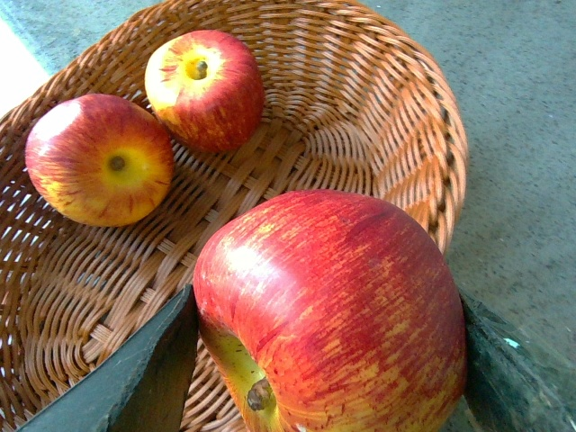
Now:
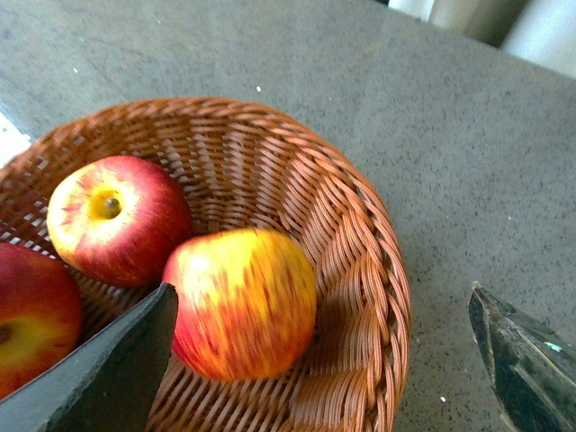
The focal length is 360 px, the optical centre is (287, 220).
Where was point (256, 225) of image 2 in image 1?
[316, 111]
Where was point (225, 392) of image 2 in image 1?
hidden
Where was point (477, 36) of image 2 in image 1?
out of view
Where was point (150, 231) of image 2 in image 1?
[239, 87]
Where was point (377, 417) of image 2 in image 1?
[439, 228]
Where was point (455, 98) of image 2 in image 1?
[503, 7]
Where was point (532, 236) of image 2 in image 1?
[572, 132]
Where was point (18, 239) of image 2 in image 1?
hidden
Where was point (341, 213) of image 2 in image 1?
[400, 86]
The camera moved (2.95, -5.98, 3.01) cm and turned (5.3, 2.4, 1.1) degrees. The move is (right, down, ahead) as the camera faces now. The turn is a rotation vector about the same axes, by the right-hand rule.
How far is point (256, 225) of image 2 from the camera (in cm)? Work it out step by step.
In image 1: (316, 111)
Lens distortion: small
Without the rotation = (316, 111) rotated by (-5.3, -2.4, -1.1) degrees = (299, 146)
Disparity in y = 146 − 225 = -79 px
Pixels from centre = 146 − 220 = -74 px
Depth = (focal length × move down − pixels from centre × move ahead) / disparity = (360 × (-5.98) − (-74) × 3.01) / (-79) = (-2152.8 − (-222.74)) / (-79) = -1930.06 / (-79) = 24.4 cm
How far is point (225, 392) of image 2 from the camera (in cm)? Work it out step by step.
In image 1: hidden, so can't triangulate
Depth by eye ≈ 19.4 cm
